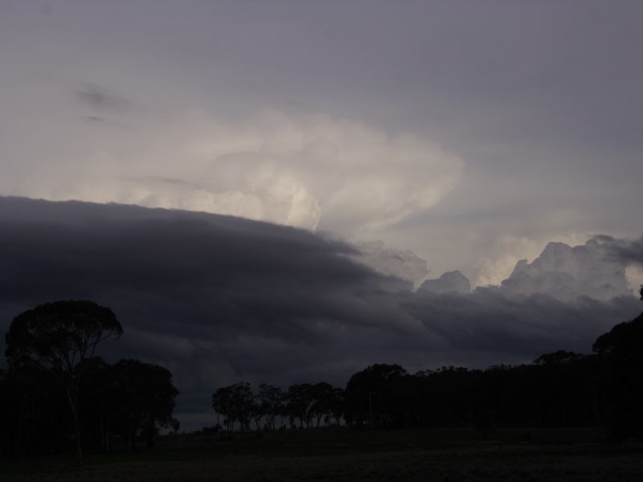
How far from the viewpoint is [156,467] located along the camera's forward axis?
2236 inches

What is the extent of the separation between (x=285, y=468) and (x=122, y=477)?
10283mm

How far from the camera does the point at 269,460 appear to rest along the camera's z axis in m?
63.9

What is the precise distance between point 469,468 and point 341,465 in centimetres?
931

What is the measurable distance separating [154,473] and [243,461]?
49.6 ft

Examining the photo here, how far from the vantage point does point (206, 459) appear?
70.2 m

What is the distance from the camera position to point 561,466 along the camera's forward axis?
4569 cm

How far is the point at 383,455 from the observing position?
210 ft

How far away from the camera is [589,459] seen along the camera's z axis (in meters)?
50.9

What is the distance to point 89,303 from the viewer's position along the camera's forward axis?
2841 inches

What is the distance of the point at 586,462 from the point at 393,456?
1817 cm

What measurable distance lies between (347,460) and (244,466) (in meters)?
7.82

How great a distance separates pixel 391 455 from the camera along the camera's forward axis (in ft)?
216

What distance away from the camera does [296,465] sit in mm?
53097

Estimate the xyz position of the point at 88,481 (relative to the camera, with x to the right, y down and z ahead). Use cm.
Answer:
(-1350, 1397, 4447)

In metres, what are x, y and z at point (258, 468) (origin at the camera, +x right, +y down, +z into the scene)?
(-4.19, 15.14, 50.88)

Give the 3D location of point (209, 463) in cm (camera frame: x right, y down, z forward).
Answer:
(-886, 1763, 6055)
